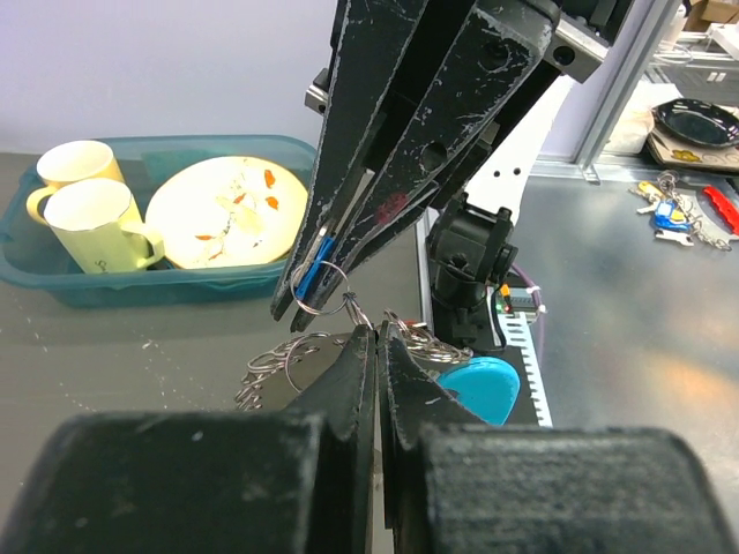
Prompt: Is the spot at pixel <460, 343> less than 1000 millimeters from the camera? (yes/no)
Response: Yes

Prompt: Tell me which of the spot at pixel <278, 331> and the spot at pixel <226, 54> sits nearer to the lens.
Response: It's the spot at pixel <278, 331>.

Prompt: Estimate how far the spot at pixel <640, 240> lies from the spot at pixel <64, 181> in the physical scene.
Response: It's about 761 millimeters.

